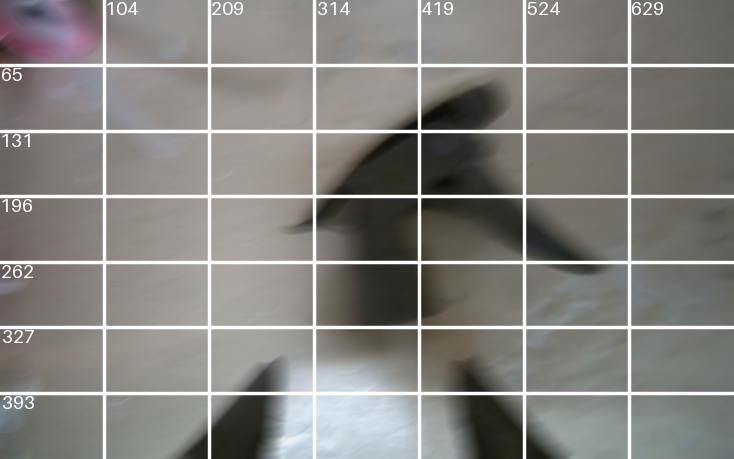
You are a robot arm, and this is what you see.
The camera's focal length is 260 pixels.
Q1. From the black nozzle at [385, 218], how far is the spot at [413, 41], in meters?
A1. 0.076

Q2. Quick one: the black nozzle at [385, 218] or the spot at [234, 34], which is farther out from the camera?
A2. spot at [234, 34]

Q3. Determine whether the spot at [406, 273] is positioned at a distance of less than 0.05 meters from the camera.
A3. no

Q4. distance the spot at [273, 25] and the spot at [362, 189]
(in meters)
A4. 0.090

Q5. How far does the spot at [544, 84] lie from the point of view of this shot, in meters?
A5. 0.105

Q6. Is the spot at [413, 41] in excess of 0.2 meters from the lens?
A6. no

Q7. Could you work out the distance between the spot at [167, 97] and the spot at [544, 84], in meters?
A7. 0.177

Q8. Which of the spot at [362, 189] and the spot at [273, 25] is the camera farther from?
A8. spot at [273, 25]

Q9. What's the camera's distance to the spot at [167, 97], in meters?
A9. 0.132

